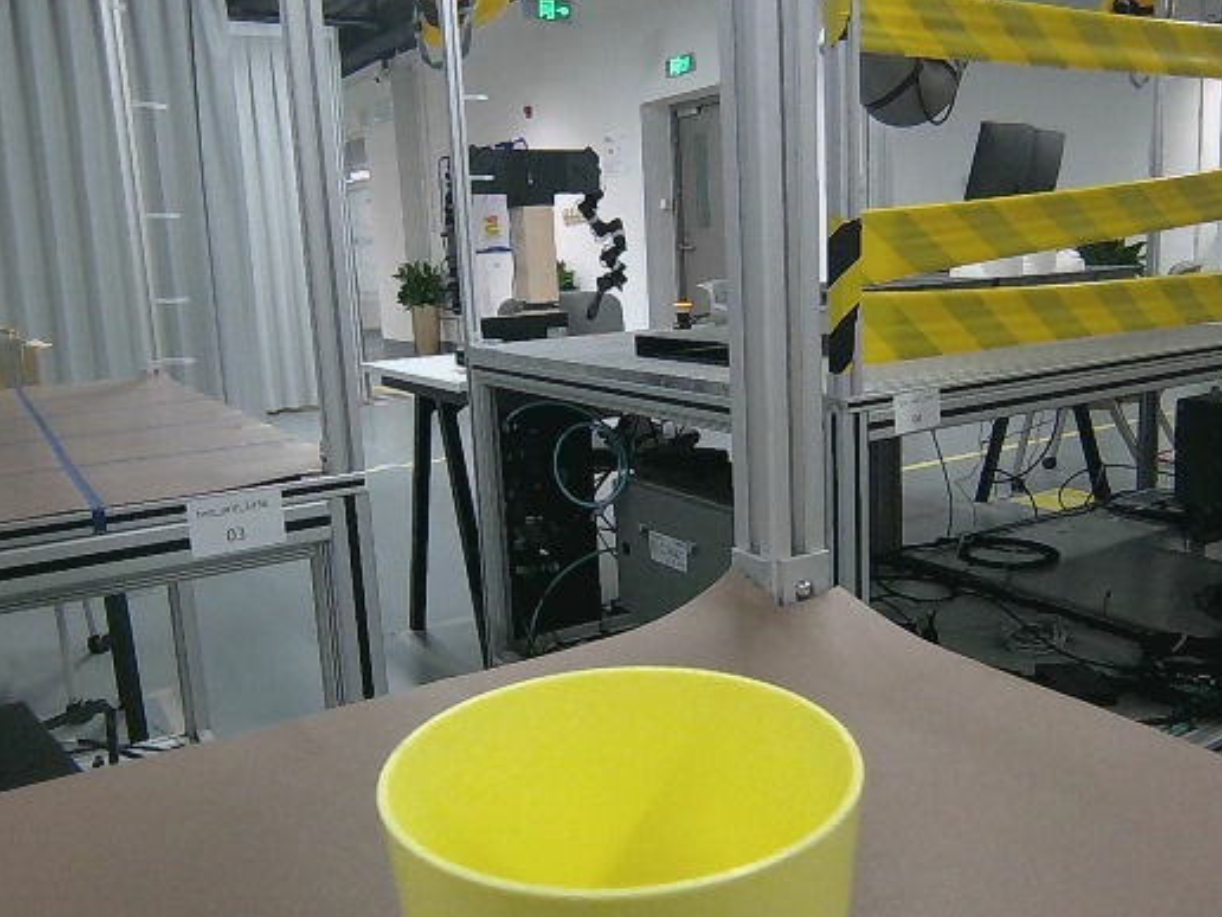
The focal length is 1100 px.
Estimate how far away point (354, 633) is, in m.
1.071
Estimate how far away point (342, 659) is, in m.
1.074
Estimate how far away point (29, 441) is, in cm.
132.8
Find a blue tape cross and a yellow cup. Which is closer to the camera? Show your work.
Blue tape cross: pixel (67, 467), depth ≈ 114.7 cm
Yellow cup: pixel (626, 837), depth ≈ 22.4 cm
Depths: 22.4 < 114.7
Closer to the camera: yellow cup
